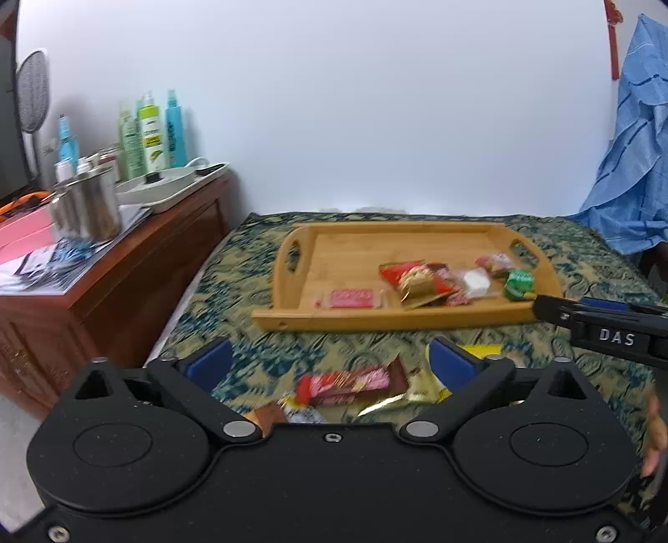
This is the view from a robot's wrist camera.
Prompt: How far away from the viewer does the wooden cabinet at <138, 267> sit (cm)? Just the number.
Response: 33.8

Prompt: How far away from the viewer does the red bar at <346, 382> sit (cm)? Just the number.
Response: 23.8

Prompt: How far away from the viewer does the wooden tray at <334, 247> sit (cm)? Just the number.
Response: 48.0

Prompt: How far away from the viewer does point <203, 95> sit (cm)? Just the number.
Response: 60.1

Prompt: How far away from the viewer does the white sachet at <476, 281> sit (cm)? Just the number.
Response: 33.8

